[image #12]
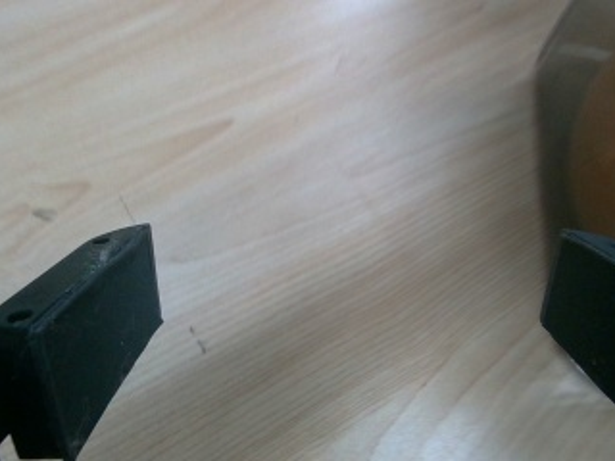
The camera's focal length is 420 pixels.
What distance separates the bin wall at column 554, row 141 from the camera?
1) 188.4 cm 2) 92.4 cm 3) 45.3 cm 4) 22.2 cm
4

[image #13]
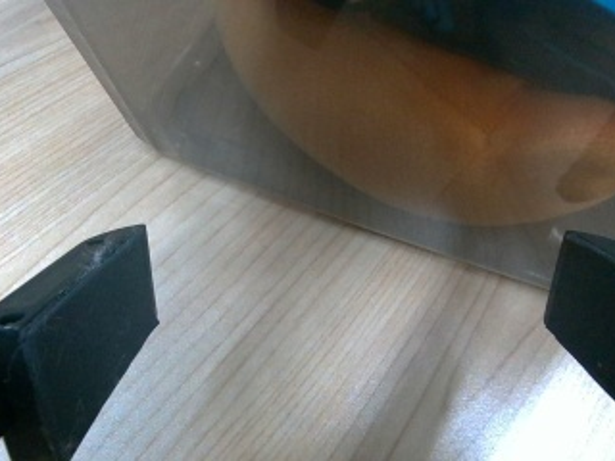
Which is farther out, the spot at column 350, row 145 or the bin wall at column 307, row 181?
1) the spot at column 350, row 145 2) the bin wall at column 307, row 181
2

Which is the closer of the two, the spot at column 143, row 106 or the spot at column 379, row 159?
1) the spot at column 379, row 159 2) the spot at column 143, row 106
1

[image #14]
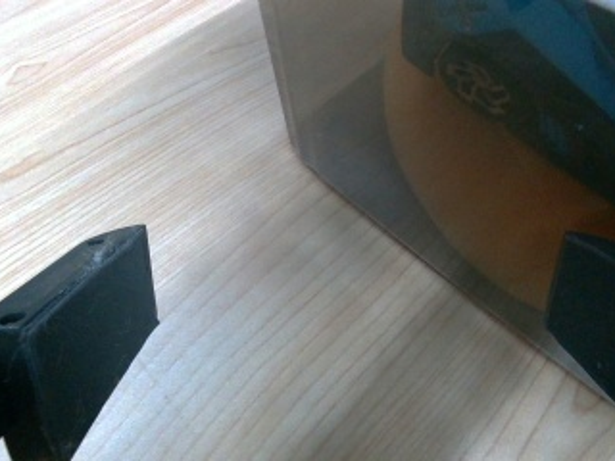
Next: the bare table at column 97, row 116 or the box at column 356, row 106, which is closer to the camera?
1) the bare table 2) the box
2

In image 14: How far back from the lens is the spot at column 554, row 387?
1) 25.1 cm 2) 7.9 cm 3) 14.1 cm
3

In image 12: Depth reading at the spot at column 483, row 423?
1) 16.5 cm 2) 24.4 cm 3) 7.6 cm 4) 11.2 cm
1

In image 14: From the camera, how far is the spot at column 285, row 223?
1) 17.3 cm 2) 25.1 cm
1

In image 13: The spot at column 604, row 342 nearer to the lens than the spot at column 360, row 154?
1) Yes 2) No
1

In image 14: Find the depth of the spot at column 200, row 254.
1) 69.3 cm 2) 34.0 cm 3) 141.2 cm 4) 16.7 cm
4

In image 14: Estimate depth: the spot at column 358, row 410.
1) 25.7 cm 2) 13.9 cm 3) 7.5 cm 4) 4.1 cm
2

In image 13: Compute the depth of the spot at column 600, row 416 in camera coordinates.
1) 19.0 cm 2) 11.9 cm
2

